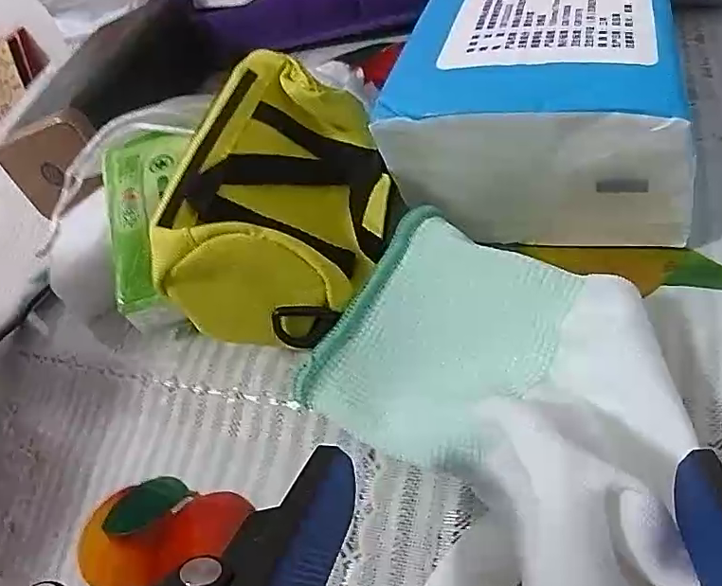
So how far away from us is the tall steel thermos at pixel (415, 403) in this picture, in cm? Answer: Not in frame
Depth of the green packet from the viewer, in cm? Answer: 20.0 centimetres
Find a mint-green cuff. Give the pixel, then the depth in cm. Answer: (450, 334), 15.6 centimetres
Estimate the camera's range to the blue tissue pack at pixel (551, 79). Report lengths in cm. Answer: 14.3 centimetres
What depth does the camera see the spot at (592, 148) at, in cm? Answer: 14.3 centimetres
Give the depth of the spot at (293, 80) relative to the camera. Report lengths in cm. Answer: 20.4 centimetres
